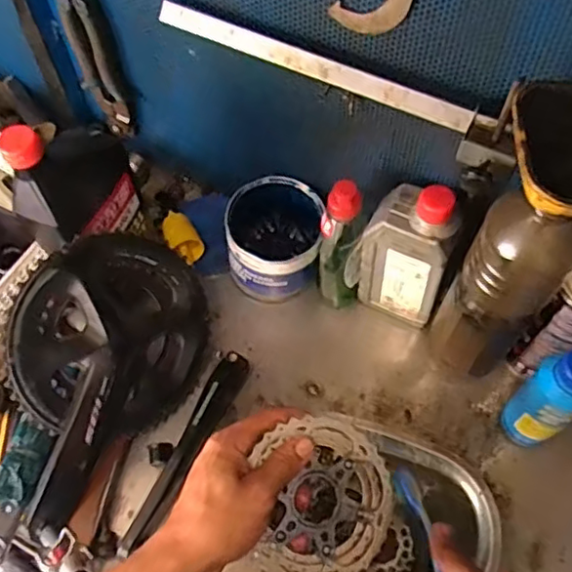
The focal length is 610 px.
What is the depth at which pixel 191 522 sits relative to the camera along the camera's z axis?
0.409 meters

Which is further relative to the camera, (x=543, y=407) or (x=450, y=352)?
(x=450, y=352)

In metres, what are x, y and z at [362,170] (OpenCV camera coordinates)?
(0.072, -0.109, 0.576)

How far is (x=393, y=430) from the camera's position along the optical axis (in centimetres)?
59.7

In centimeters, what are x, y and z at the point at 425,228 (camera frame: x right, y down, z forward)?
(11.9, -4.9, 52.1)

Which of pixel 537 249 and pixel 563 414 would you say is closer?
pixel 537 249

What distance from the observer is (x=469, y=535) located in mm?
543

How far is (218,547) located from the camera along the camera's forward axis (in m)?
0.406

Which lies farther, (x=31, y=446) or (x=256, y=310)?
(x=256, y=310)

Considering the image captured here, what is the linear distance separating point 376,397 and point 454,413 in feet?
0.256

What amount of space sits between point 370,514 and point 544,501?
0.648ft

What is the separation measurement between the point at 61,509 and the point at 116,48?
17.36 inches

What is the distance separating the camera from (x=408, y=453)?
0.576 metres

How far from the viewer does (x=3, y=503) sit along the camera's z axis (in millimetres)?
526

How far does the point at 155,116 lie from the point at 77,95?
93 millimetres

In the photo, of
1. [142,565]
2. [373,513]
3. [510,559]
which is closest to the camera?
[142,565]

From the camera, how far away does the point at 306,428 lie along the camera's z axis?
47.7cm

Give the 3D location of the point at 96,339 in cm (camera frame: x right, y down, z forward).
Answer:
(-17.0, 4.8, 54.7)

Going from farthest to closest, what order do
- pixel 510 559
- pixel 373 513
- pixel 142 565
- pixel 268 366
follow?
pixel 268 366 → pixel 510 559 → pixel 373 513 → pixel 142 565

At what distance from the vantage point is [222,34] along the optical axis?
0.500m

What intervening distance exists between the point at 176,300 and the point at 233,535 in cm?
25.5

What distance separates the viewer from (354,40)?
0.474 meters

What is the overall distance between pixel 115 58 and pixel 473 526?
0.571 m
